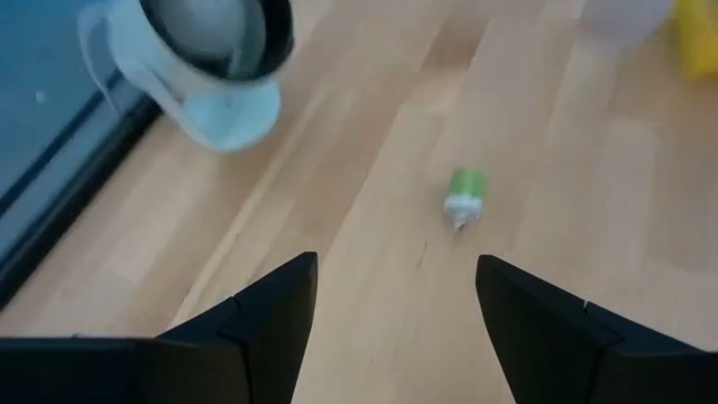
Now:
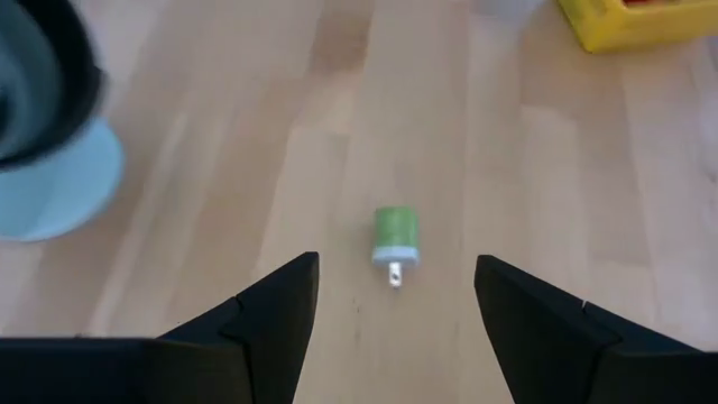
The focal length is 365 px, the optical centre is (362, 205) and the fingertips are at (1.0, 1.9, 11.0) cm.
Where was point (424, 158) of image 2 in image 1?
[504, 143]
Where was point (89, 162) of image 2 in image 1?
[260, 106]
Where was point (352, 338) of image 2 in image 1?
[414, 268]
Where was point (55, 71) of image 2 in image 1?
[263, 36]
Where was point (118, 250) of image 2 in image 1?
[264, 169]
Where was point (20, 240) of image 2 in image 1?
[209, 147]
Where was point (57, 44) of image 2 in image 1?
[272, 19]
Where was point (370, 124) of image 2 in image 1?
[466, 110]
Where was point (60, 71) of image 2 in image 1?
[265, 37]
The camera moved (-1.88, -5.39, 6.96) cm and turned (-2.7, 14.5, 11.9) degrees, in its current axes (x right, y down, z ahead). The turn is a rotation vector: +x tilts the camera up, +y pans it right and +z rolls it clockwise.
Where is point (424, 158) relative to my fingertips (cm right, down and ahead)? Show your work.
Match in image 1: (504, 143)
Lens distortion: small
Without the rotation = (504, 143) rotated by (2.7, -14.5, -11.9) degrees = (390, 112)
Disparity in y = 112 - 158 = -46 px
Pixels from centre = 112 - 205 = -93 px
Depth = (focal length * move down - pixels from centre * move ahead) / disparity = (365 * (-5.39) - (-93) * 6.96) / (-46) = (-1967.35 - (-647.28)) / (-46) = -1320.07 / (-46) = 28.7 cm
Right of the camera = (x - centre x) * depth / focal length = (424 - 362) * 28.7 / 365 = 4.9 cm
Down from the camera = (y - centre y) * depth / focal length = (158 - 205) * 28.7 / 365 = -3.7 cm
From the fingertips = (right, down, depth) - fingertips = (4.9, -3.7, 28.7) - (1.0, 1.9, 11.0) = (3.9, -5.6, 17.7) cm
Between the fingers? no
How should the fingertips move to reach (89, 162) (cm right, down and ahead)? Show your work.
Match in image 1: (260, 106)
Lens distortion: small
Without the rotation = (260, 106) rotated by (2.7, -14.5, -11.9) degrees = (125, 111)
Disparity in y = 111 - 162 = -51 px
Pixels from centre = 111 - 205 = -94 px
Depth = (focal length * move down - pixels from centre * move ahead) / disparity = (365 * (-5.39) - (-94) * 6.96) / (-51) = (-1967.35 - (-654.24)) / (-51) = -1313.11 / (-51) = 25.7 cm
Right of the camera ~ -19.5 cm
Down from the camera ~ -3.2 cm
From the fingertips = (right, down, depth) - fingertips = (-19.5, -3.2, 25.7) - (1.0, 1.9, 11.0) = (-20.5, -5.1, 14.7) cm
Between the fingers? no
